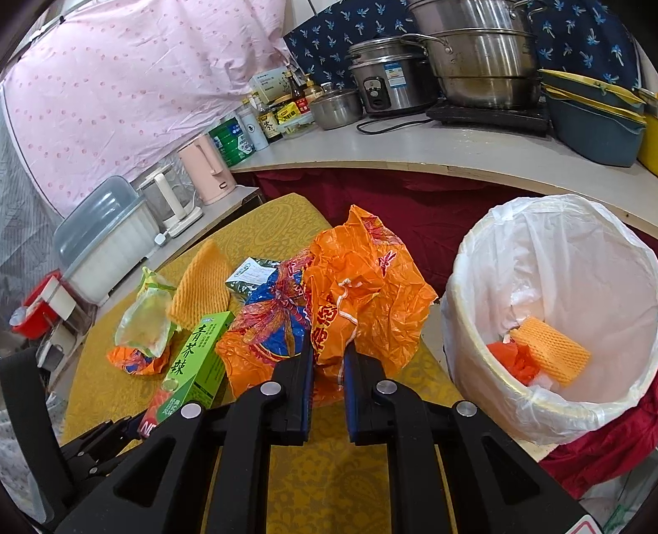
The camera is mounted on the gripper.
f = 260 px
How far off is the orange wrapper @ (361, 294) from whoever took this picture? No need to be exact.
11 centimetres, roughly.
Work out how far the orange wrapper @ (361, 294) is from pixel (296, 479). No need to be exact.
My estimate is 15 centimetres.
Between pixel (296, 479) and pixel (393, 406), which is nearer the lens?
The closer one is pixel (393, 406).
